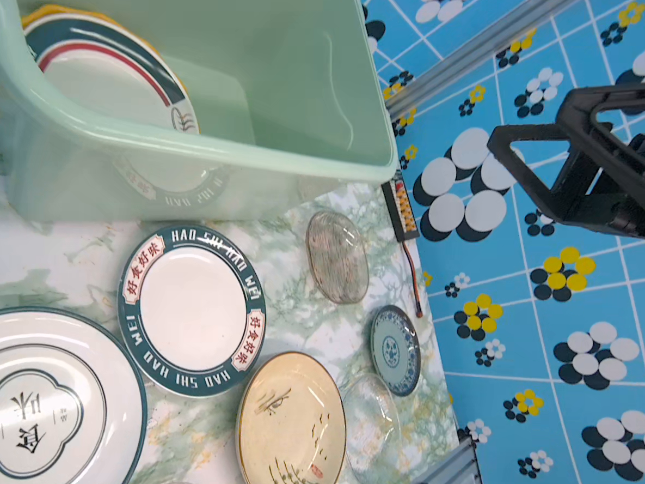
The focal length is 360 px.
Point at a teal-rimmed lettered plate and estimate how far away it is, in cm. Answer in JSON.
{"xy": [193, 312], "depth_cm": 41.4}
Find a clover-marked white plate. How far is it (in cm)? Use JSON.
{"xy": [8, 417], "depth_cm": 28.8}
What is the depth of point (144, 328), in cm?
37.1
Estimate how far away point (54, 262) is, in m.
0.335
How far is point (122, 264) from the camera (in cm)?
37.7
